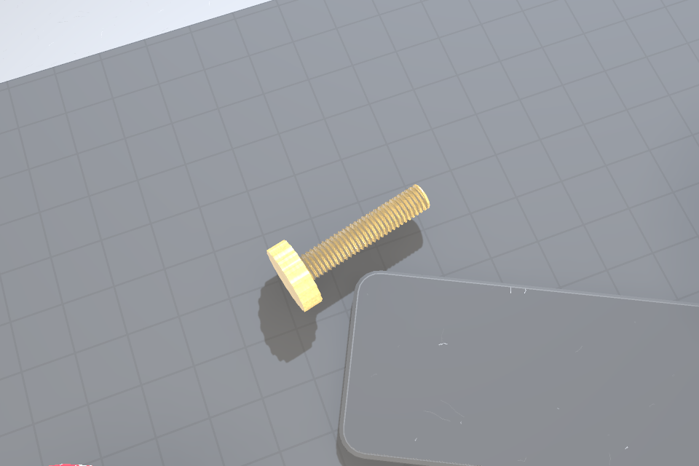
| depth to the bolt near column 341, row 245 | 30.3 centimeters. |
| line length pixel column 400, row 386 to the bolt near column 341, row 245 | 5.9 centimeters. |
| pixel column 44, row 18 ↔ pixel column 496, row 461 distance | 121.2 centimeters. |
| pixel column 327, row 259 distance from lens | 30.0 centimeters. |
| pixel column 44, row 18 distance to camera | 126.3 centimeters. |
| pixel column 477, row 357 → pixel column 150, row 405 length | 13.0 centimeters. |
